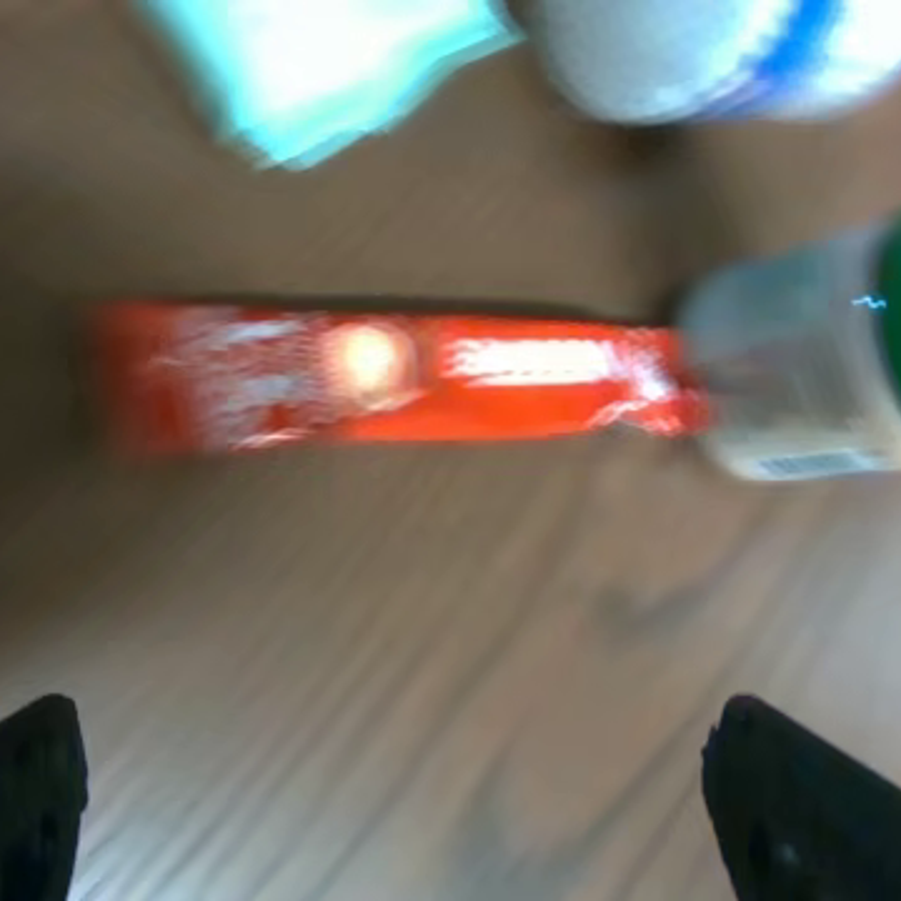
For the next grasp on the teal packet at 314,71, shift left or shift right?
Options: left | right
left
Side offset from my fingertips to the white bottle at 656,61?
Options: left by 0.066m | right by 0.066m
right by 0.066m
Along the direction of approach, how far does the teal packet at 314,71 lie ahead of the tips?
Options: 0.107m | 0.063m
0.107m
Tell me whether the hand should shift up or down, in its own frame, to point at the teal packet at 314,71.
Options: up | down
up
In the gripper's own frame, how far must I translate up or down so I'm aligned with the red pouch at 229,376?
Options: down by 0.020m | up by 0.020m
up by 0.020m
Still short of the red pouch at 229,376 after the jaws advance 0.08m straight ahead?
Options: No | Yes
No
